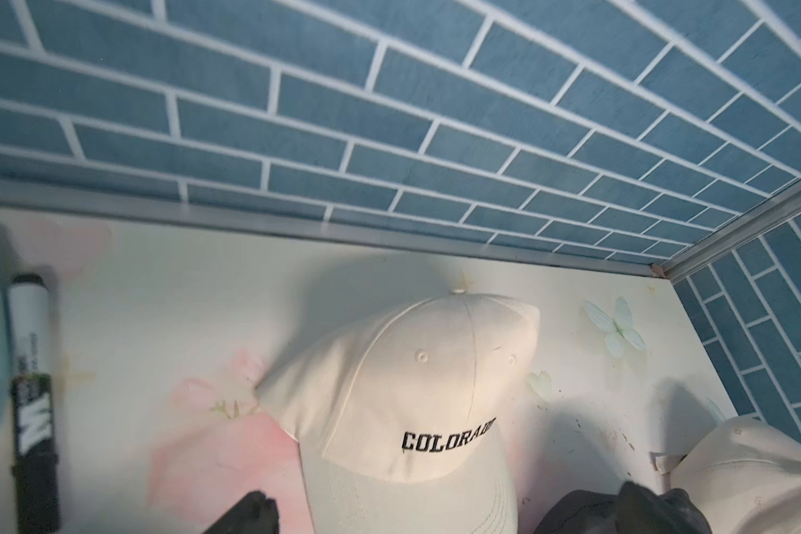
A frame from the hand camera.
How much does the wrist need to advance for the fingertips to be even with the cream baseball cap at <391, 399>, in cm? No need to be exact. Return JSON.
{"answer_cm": 12}
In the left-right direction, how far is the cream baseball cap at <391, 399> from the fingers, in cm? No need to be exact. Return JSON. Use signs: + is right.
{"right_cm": -4}
